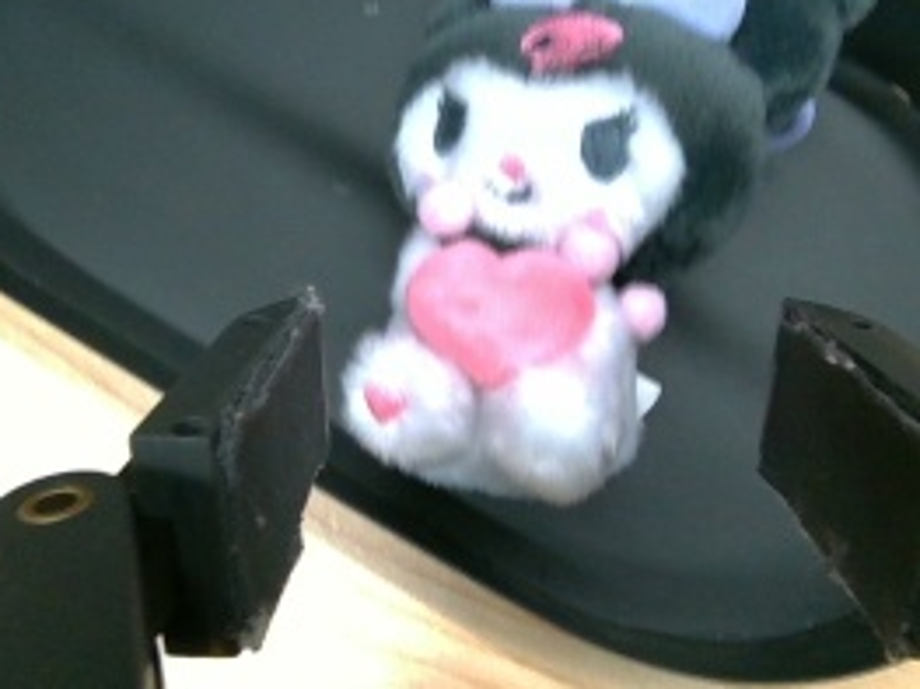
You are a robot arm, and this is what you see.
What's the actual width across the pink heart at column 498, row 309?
28 millimetres
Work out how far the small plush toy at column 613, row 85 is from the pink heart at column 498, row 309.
45 millimetres
